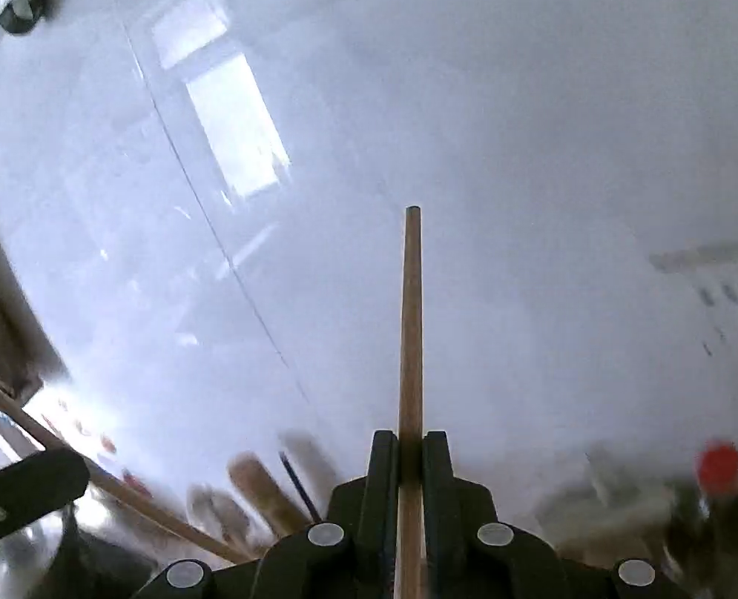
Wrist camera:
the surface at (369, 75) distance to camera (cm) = 20.8
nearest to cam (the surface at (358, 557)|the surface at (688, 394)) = surface at (358, 557)
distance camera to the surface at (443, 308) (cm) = 27.4
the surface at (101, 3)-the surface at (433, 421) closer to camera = surface at (101, 3)
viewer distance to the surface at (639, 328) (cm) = 23.0
